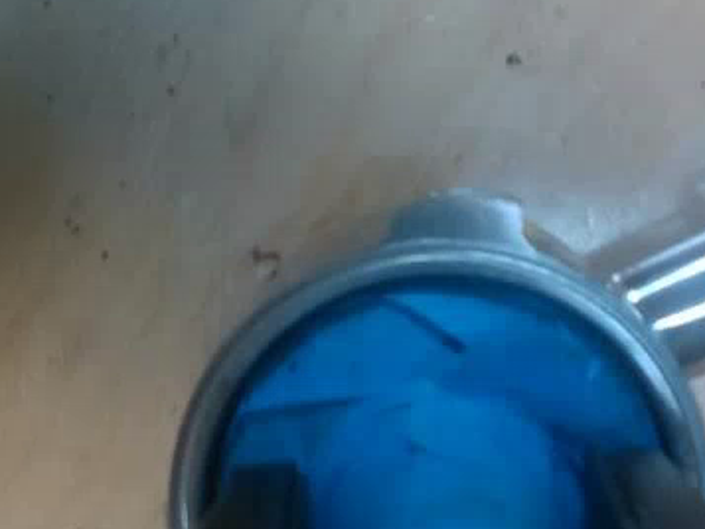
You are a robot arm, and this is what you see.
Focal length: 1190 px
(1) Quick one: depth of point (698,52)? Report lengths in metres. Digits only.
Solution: 0.157
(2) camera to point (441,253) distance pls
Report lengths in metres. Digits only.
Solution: 0.115
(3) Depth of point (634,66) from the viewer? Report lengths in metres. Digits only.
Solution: 0.157
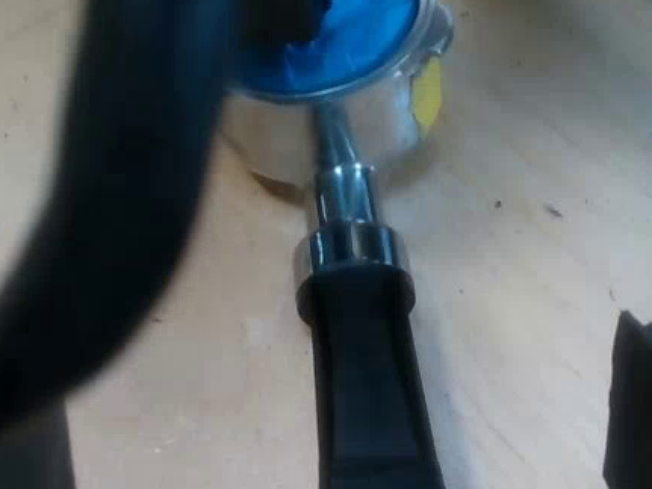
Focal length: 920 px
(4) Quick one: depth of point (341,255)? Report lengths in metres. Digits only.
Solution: 0.194
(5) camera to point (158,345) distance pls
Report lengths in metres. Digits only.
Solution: 0.212
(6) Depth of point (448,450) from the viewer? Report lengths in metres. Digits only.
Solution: 0.196
